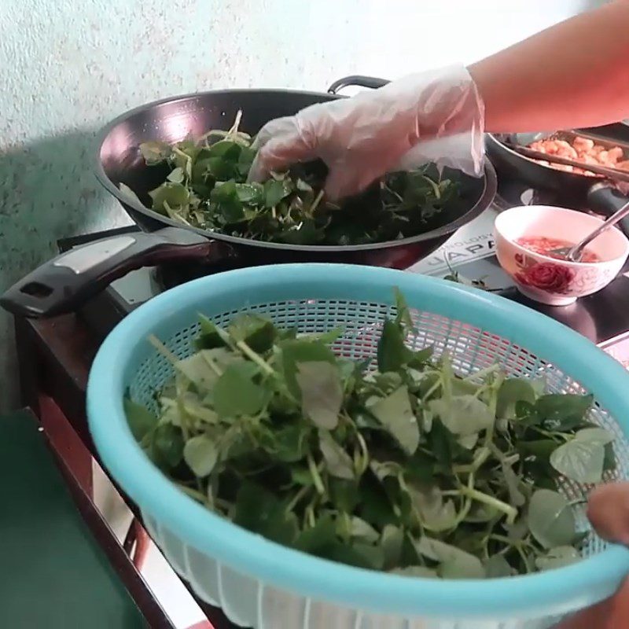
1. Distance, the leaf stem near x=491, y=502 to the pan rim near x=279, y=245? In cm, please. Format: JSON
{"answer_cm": 25.9}
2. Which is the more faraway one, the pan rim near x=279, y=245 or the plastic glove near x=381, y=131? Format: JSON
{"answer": "plastic glove"}
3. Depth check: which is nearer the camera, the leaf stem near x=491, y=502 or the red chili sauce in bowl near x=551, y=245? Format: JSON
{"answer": "leaf stem"}
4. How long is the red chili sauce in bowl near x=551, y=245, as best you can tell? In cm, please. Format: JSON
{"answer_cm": 7.8}
